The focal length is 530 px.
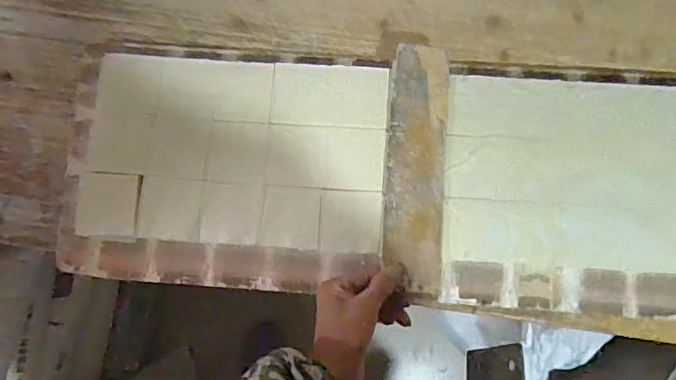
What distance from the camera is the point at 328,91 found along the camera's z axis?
0.607 m

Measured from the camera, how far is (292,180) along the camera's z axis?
1.946ft

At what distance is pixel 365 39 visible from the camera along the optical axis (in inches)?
26.11

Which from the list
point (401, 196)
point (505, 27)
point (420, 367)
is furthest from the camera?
point (420, 367)

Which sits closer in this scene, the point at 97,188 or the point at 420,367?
the point at 97,188

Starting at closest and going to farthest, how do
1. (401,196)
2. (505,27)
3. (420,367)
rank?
(401,196) < (505,27) < (420,367)

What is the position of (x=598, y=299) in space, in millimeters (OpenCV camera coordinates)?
(295, 123, 596)

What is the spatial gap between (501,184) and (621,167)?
0.140 m

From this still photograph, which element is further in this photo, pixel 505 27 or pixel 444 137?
pixel 505 27

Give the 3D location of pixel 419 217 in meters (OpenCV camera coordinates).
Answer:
(0.090, 0.030, 0.577)

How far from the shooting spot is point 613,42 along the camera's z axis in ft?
2.153

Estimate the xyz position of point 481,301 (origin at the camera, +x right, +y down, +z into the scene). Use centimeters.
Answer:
(16.3, 12.7, 59.8)

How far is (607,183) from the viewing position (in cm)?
59.6

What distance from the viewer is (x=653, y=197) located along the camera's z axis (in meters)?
0.596

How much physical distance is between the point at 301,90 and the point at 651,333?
487 millimetres

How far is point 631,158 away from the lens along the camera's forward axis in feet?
1.961

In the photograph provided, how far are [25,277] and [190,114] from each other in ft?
1.792

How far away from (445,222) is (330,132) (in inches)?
6.44

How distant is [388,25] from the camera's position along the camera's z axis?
66.8cm

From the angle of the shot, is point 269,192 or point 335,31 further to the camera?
point 335,31

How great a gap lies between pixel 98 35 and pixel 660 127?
68.1 cm

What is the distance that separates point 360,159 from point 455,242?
0.140 meters

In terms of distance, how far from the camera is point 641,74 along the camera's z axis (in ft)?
2.064
